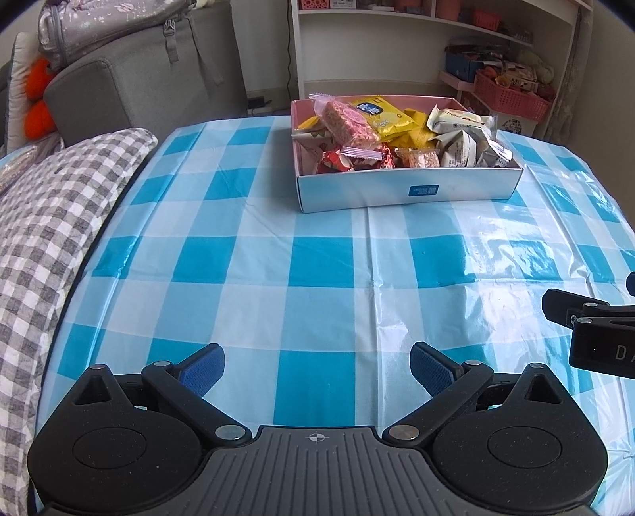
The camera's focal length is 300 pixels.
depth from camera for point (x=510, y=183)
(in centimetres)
27.9 cm.
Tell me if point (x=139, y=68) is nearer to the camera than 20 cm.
No.
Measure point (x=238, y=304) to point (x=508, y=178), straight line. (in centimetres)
31.2 cm.
